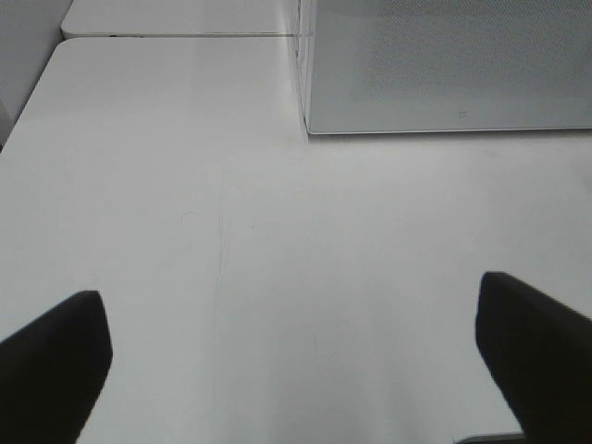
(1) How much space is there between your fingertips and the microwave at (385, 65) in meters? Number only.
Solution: 0.407
